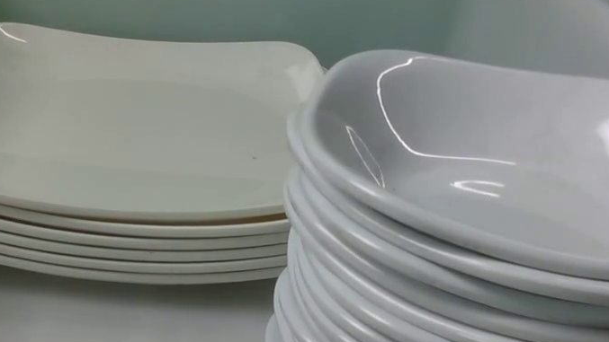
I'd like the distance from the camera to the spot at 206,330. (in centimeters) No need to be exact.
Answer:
38 cm from the camera.
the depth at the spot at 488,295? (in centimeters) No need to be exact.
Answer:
Depth: 19 cm.
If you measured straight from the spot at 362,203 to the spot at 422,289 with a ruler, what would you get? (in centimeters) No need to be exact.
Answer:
Roughly 3 cm in a straight line.
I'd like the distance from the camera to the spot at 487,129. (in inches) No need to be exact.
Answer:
That's 11 in.
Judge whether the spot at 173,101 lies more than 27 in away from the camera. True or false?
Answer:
False.
